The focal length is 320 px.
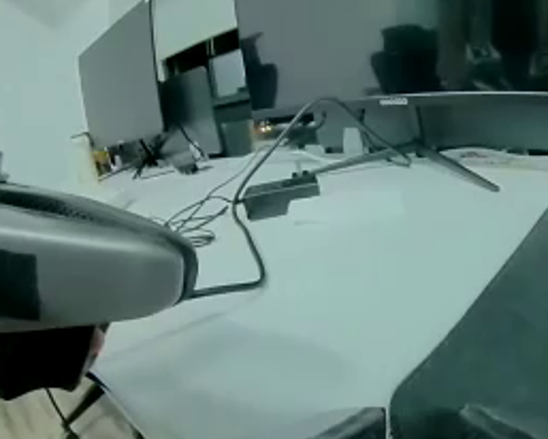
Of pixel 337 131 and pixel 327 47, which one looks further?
pixel 337 131

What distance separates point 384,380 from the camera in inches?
5.51

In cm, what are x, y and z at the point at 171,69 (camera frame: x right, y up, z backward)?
(-51.3, 68.9, -157.6)

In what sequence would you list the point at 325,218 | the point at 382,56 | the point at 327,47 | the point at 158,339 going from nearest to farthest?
the point at 158,339 → the point at 325,218 → the point at 382,56 → the point at 327,47

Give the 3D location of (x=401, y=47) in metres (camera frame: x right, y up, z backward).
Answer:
(0.157, 0.245, -0.402)

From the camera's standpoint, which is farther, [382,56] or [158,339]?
[382,56]

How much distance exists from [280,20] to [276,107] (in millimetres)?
153

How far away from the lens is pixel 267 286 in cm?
25.7

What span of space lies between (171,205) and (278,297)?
0.40m

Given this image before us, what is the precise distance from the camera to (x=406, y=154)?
501 millimetres

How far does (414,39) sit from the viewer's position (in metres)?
0.38

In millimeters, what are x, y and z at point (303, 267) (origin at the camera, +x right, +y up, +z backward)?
(23, -39, -269)

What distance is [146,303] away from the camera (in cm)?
10.9

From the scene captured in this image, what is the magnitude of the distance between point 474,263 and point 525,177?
253mm

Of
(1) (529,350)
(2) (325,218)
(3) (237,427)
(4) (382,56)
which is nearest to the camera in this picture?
(1) (529,350)

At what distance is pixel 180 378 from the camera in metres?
0.19

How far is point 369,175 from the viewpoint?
474 millimetres

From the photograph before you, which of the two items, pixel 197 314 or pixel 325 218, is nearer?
pixel 197 314

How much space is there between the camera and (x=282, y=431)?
135 millimetres

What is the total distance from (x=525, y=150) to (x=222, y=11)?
1.19 m

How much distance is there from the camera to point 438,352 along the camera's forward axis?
13.7 cm

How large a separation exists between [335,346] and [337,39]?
459 millimetres

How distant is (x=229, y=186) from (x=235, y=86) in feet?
3.87
